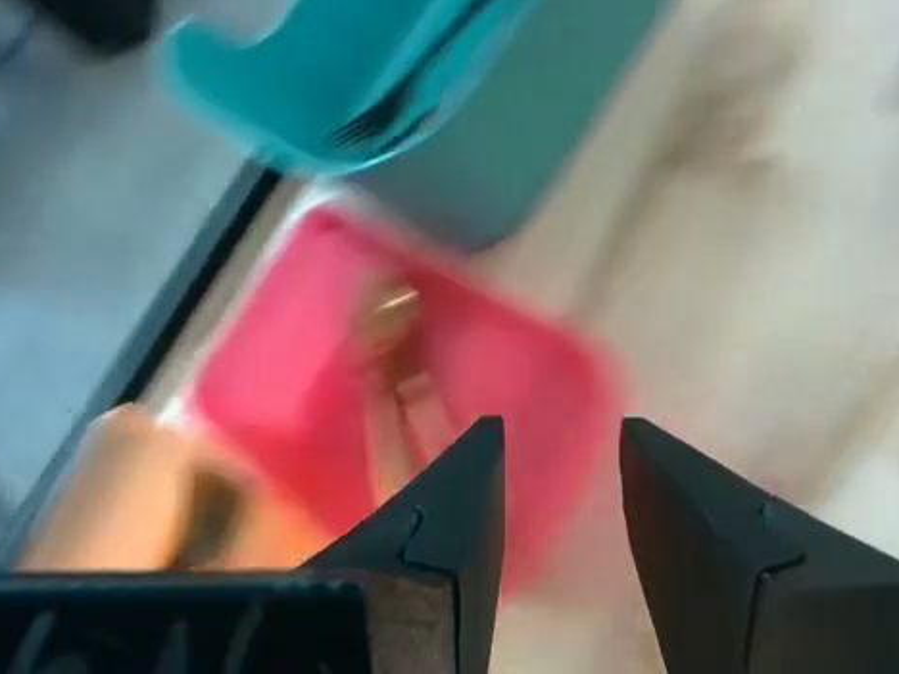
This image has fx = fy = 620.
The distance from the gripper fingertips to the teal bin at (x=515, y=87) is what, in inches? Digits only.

7.6

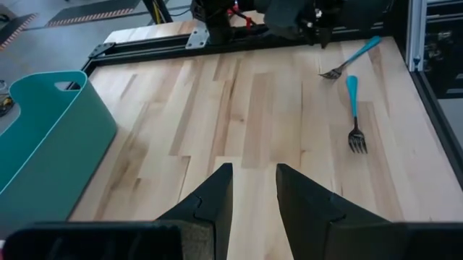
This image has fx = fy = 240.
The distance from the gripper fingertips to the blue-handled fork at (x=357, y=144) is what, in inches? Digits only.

11.3

